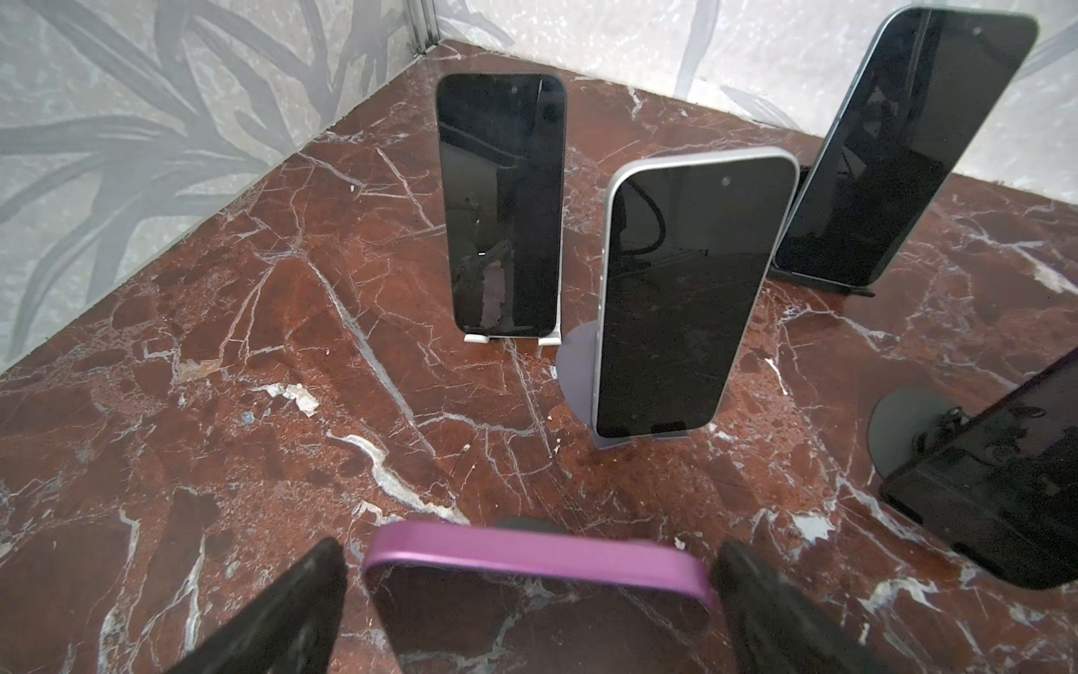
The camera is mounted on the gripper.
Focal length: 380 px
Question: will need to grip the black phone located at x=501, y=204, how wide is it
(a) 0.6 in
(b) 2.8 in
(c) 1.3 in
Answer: (b)

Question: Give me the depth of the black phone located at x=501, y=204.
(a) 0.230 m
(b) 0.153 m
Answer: (a)

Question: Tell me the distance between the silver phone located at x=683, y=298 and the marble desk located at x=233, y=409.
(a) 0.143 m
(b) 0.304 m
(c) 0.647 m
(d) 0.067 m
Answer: (b)

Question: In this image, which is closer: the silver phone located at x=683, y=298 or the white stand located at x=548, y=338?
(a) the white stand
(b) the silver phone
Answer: (b)

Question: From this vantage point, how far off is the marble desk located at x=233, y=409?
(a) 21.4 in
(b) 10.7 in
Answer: (b)

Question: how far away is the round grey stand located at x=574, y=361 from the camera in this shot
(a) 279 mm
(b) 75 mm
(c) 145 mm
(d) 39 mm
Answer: (a)

